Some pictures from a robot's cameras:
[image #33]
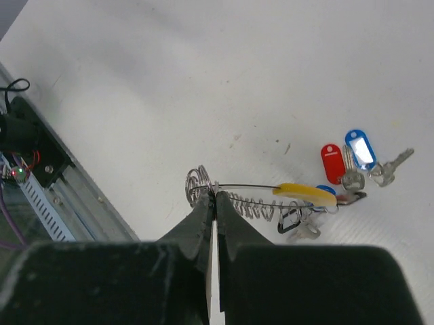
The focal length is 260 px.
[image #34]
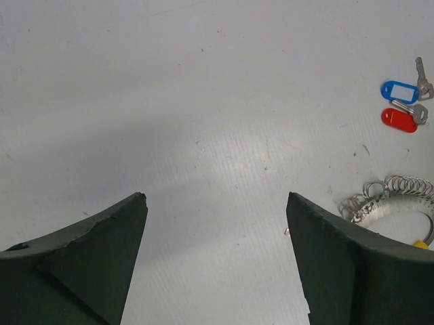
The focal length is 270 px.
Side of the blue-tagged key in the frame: right.
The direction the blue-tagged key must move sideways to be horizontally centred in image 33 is left.
